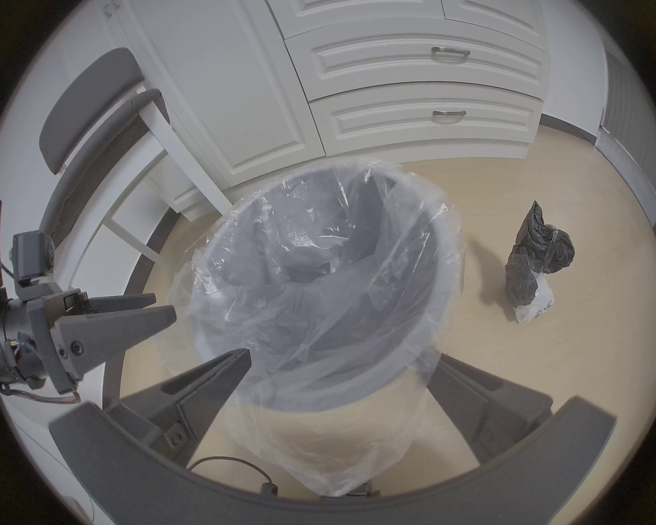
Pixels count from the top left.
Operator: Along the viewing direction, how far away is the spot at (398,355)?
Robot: approximately 8.1 cm
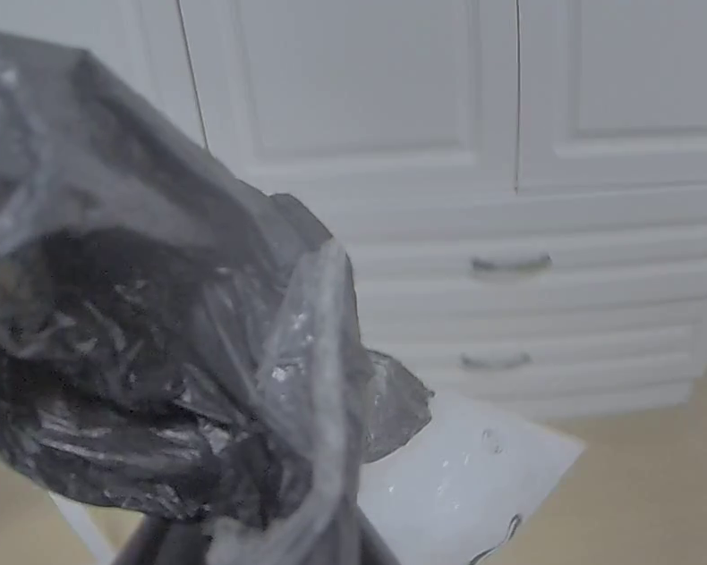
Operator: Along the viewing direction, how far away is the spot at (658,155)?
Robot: approximately 56.0 cm
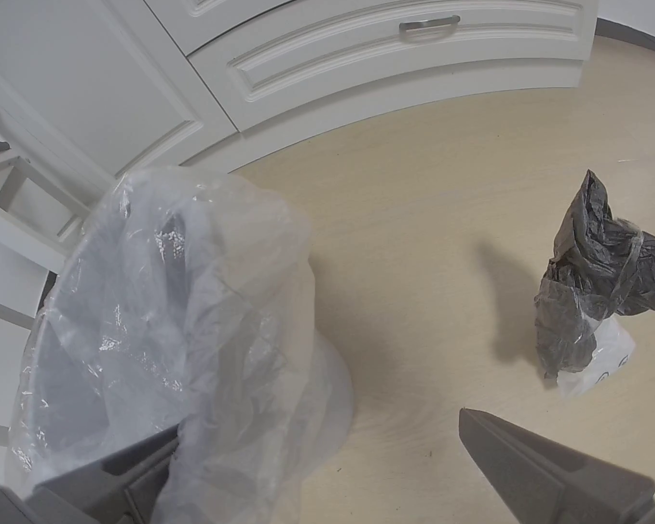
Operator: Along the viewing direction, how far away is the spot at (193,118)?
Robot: approximately 43.7 cm
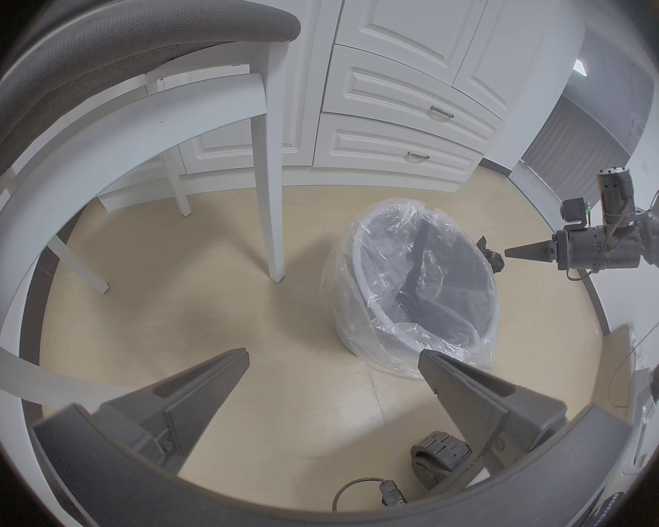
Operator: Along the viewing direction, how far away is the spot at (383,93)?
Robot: approximately 40.2 cm
